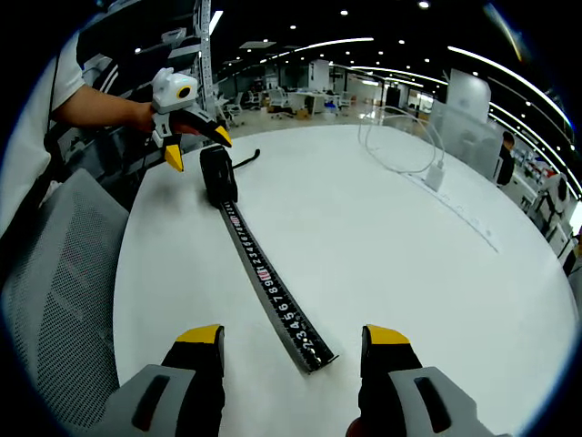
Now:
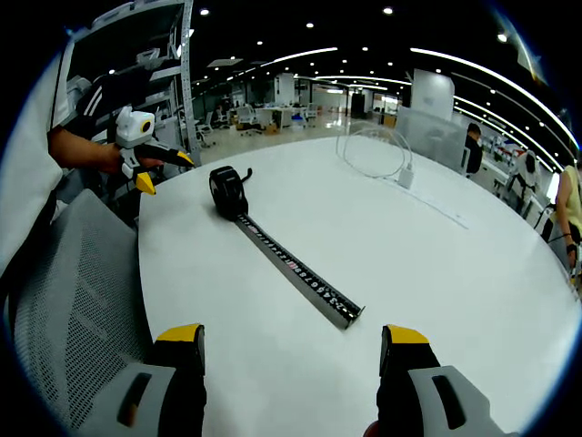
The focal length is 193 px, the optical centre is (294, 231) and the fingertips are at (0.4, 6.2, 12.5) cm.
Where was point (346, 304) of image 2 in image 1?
[316, 343]
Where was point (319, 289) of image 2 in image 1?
[287, 315]
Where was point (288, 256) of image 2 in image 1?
[264, 261]
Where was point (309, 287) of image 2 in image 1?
[275, 310]
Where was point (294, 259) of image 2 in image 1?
[269, 267]
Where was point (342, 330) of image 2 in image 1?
[304, 374]
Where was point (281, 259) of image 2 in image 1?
[253, 265]
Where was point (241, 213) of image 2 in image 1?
[228, 200]
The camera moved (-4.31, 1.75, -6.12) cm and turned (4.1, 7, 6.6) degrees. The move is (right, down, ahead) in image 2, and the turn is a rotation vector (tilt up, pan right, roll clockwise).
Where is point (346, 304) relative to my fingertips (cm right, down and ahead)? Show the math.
Same point in image 1: (316, 343)
Lens distortion: too large to triangulate
Depth ≈ 18.7 cm
Right of the camera ≈ 5.5 cm
Down from the camera ≈ 7.7 cm
Offset = (right, down, depth) - fingertips = (5.5, 7.7, 18.7) - (0.4, 6.2, 12.5) = (5.1, 1.5, 6.2) cm
Between the fingers? no
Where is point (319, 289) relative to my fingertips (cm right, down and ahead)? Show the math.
Same point in image 1: (287, 315)
Lens distortion: small
Without the rotation = (287, 315) rotated by (-4.1, -7, -6.6) degrees = (274, 334)
Disparity in x = 274 - 319 = -45 px
Pixels from centre = 274 - 294 = -20 px
Depth = (focal length · move right - pixels from centre · move ahead) / disparity = (193 · (-4.31) - (-20) · (-6.12)) / (-45) = (-831.83 - 122.4) / (-45) = -954.23 / (-45) = 21.2 cm
Right of the camera ≈ 2.9 cm
Down from the camera ≈ 6.7 cm
Offset = (right, down, depth) - fingertips = (2.9, 6.7, 21.2) - (0.4, 6.2, 12.5) = (2.5, 0.5, 8.7) cm
Between the fingers? no
